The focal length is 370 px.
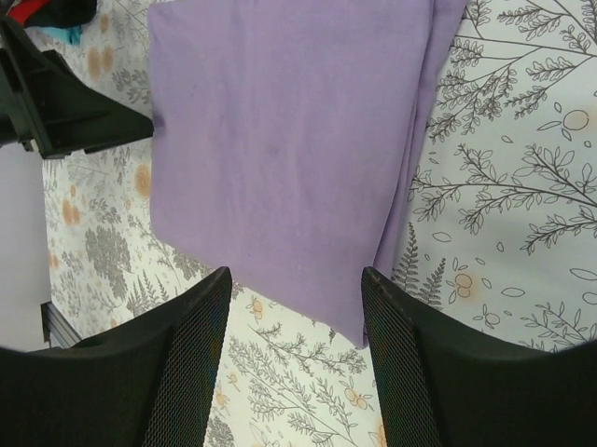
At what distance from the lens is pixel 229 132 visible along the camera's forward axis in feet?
0.915

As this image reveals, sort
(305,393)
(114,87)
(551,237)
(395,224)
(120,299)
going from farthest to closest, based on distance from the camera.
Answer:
(120,299)
(114,87)
(305,393)
(395,224)
(551,237)

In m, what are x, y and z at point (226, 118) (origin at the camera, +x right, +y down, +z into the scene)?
(-0.055, -0.083, 0.280)

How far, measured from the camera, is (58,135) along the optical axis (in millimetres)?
291

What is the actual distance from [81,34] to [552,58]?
53.5cm

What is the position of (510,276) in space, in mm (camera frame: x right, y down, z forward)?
(109, 25, 187)

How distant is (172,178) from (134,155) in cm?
12.1

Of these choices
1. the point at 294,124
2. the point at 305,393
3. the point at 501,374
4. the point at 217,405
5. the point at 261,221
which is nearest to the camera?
the point at 501,374

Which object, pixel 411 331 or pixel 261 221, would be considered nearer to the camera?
pixel 411 331

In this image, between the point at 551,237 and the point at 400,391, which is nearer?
the point at 400,391

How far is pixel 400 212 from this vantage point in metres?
0.215

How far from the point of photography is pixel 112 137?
308mm

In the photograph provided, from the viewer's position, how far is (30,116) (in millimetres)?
275

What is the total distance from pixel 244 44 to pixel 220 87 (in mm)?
37

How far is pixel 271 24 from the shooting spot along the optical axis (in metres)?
0.242

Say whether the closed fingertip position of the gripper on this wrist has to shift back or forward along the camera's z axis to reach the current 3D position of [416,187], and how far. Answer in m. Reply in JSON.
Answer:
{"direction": "forward", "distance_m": 0.063}

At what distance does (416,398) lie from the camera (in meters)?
0.081

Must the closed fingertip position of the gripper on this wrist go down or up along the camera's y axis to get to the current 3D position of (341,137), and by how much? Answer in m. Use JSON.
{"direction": "up", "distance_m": 0.075}

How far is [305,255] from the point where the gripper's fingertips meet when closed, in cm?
10.1

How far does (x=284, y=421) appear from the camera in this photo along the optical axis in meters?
0.319

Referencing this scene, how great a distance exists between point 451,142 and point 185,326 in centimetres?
16.8

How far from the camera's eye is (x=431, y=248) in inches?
8.34

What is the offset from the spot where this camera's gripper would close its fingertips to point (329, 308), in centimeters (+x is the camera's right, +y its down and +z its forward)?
(2.2, 3.6, 9.8)

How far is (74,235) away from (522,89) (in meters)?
0.647

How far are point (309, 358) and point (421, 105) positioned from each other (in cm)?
20.0

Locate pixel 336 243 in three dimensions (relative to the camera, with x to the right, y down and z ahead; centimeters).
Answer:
(2.4, 1.0, 23.6)

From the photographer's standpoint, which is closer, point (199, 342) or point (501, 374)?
point (501, 374)
